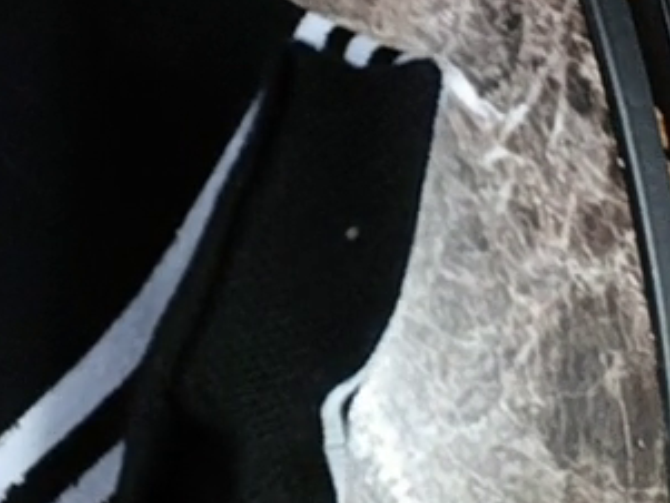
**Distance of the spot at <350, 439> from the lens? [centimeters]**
10.5 cm.

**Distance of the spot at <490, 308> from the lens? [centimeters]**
11.1 cm.

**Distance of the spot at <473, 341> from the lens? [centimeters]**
11.1 cm.

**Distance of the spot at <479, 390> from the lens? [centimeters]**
11.2 cm.

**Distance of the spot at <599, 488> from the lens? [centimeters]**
12.4 cm.

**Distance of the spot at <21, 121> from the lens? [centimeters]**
7.9 cm.

